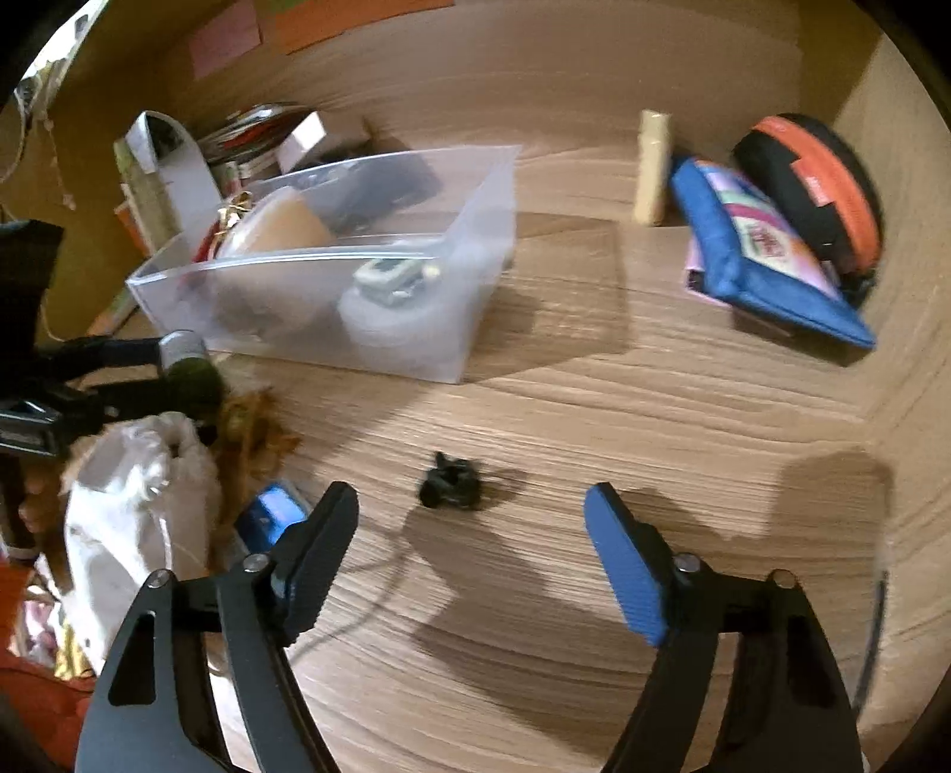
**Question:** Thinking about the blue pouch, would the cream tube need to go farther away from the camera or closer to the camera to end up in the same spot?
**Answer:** closer

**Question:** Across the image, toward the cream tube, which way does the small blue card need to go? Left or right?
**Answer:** right

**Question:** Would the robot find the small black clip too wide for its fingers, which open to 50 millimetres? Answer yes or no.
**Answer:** no

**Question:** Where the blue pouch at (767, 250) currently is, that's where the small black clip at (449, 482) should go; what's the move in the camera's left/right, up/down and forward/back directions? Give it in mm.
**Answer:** right: 160 / up: 105 / forward: 5

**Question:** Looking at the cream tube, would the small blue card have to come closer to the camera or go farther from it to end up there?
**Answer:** farther

